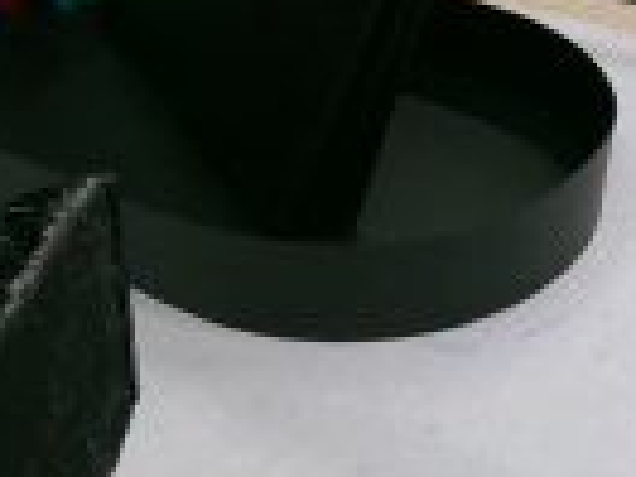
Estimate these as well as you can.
straight-line distance the black tray seen at (489, 243) to the point at (74, 411) (centimeters):
16.8
distance camera to the black tray seen at (489, 243) (centimeters):
25.2
distance the point at (190, 113) to the point at (272, 248) (centimeters):
11.4
